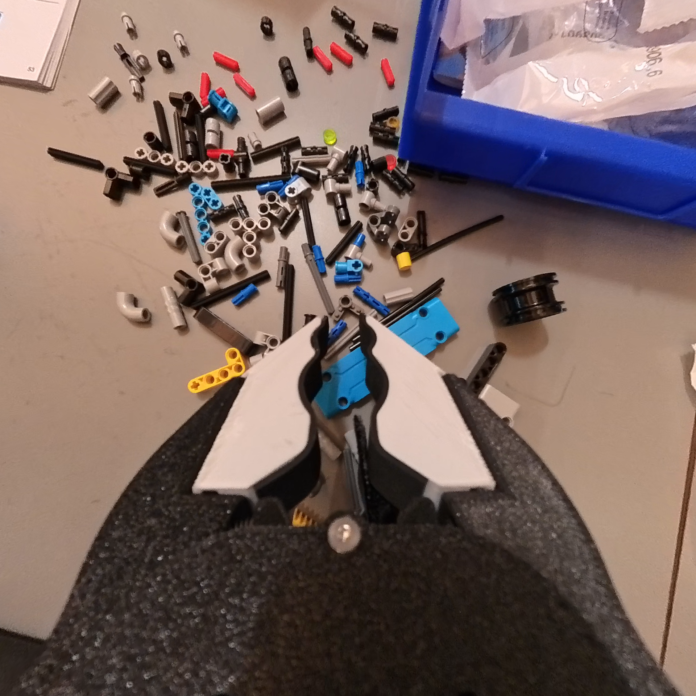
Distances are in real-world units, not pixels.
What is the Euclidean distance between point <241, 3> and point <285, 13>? 0.029 metres
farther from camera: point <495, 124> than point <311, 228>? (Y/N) N
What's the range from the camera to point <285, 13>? 0.187 metres
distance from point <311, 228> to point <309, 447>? 0.137 metres
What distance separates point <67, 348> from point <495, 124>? 0.245 metres
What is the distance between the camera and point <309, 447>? 0.071 metres
